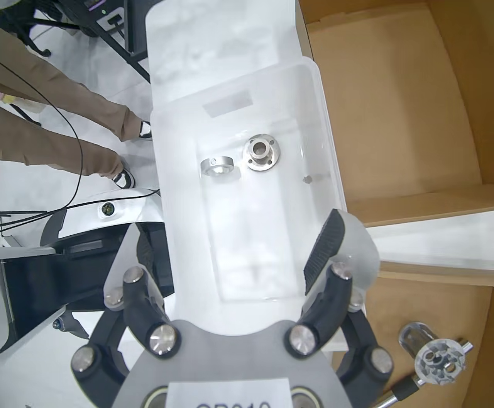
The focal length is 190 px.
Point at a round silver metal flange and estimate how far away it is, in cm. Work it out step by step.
Location: (261, 149)
Endpoints: (250, 167), (272, 137)
Apparent size = √((272 − 250)² + (167 − 137)²) = 37 px
Real size ≈ 5.9 cm
Depth = focal length × real size ÷ apparent size = 190 × 5.9 ÷ 37 = 30.3 cm
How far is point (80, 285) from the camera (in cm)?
59.1
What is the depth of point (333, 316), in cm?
6.3
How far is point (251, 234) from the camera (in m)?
0.29
